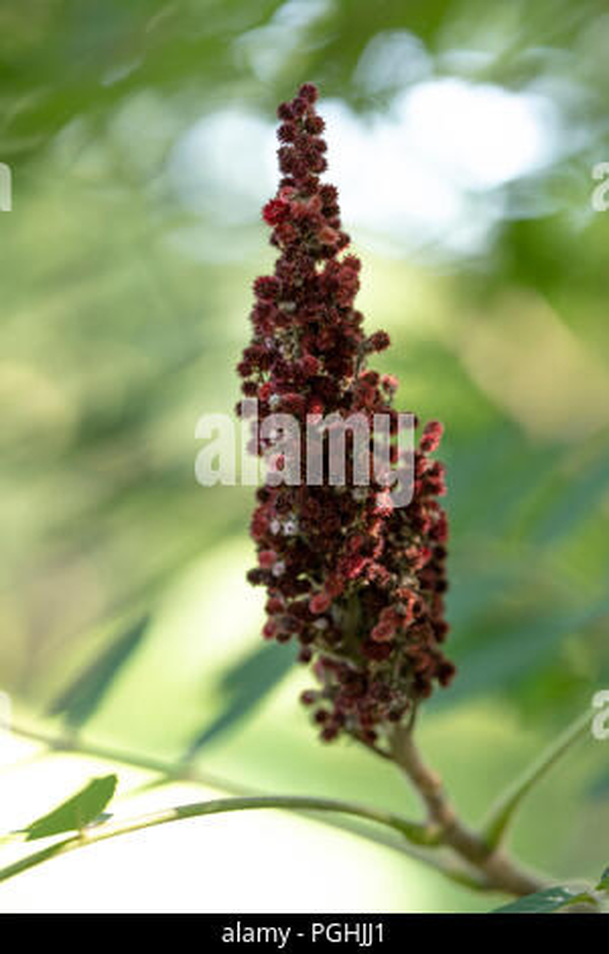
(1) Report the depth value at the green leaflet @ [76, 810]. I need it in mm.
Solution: about 384 millimeters
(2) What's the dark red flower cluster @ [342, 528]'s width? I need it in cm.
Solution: about 4.7 centimeters
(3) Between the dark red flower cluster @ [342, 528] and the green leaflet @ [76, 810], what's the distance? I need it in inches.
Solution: about 4.0 inches
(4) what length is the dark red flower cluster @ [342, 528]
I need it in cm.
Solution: about 17.7 centimeters
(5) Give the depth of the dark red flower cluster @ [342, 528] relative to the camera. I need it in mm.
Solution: about 419 millimeters
